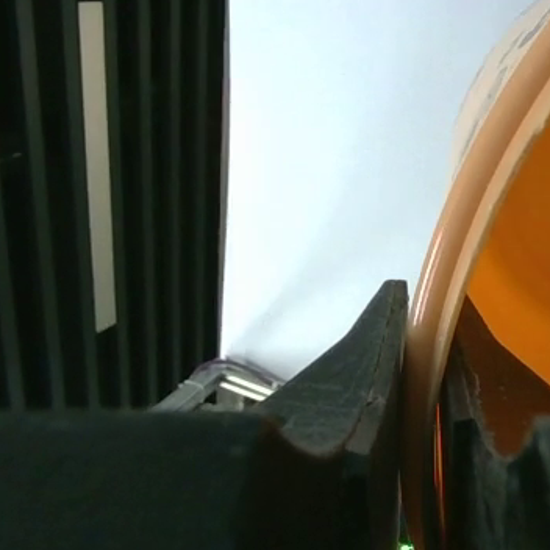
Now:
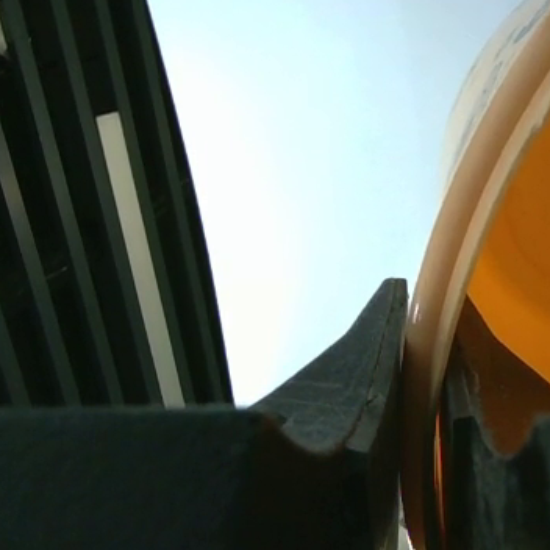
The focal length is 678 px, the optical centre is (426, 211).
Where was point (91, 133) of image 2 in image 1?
[70, 18]
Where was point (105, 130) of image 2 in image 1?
[85, 18]
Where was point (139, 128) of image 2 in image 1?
[122, 25]
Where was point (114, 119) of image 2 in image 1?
[97, 9]
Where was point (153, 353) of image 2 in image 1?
[94, 261]
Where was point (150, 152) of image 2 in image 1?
[127, 52]
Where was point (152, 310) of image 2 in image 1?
[100, 216]
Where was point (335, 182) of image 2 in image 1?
[390, 112]
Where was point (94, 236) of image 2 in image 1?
[55, 128]
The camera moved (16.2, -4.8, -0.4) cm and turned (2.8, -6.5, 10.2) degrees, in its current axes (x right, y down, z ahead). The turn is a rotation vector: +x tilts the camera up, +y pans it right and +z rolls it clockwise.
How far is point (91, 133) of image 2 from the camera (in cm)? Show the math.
Same point in image 1: (70, 18)
Lens distortion: small
Corrected for the turn = (70, 18) rotated by (-2.8, 6.5, -10.2) degrees = (142, 117)
Disparity in x = 142 - 91 = 51 px
Pixels from centre = 142 - 426 = -284 px
Depth = (focal length * move right - pixels from centre * move ahead) / disparity = (678 * 16.2 - (-284) * (-0.4)) / 51 = (10983.6 - 113.6) / 51 = 10870 / 51 = 213.1 cm
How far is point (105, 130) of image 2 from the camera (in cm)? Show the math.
Same point in image 1: (85, 18)
Lens distortion: small
Corrected for the turn = (85, 18) rotated by (-2.8, 6.5, -10.2) degrees = (155, 115)
Disparity in x = 155 - 105 = 50 px
Pixels from centre = 155 - 426 = -271 px
Depth = (focal length * move right - pixels from centre * move ahead) / disparity = (678 * 16.2 - (-271) * (-0.4)) / 50 = (10983.6 - 108.4) / 50 = 10875.2 / 50 = 217.5 cm
